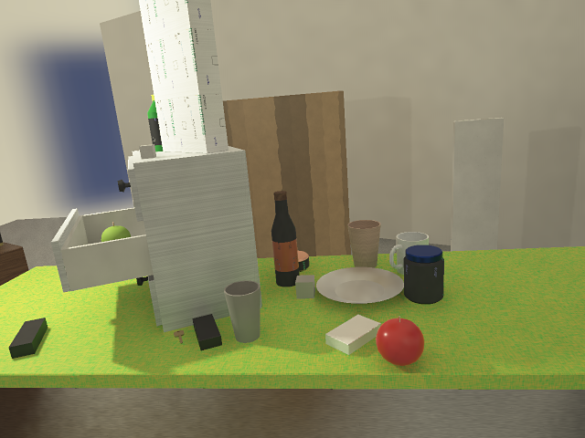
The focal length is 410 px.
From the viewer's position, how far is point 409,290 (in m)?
0.880

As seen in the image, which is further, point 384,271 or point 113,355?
point 384,271

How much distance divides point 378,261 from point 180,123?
2.036ft

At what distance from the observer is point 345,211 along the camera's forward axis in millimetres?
2668

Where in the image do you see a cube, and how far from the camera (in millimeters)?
[305, 286], 937 millimeters

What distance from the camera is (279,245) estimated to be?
988 millimetres

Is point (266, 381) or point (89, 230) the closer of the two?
point (266, 381)

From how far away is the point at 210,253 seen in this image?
2.780ft

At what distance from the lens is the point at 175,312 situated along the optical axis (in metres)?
0.849

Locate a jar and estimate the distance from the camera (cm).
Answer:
[423, 274], 85.1 cm

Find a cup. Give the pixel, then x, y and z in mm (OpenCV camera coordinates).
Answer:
(365,242), at (184, 59, 1051)

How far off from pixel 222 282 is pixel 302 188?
1829mm

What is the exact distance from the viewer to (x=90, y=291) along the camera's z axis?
108.5 centimetres

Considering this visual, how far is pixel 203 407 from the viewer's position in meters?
1.872

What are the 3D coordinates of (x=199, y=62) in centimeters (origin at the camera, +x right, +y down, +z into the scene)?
(-17.7, -30.0, 79.2)

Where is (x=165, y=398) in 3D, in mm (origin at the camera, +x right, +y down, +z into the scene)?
(-597, 846, 1954)

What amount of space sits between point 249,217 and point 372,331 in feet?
1.088

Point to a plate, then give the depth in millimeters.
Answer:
(360, 285), 981 millimeters

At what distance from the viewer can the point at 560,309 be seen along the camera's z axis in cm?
81.0

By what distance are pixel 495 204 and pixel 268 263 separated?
5.765 ft

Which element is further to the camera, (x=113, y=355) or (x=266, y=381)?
(x=113, y=355)
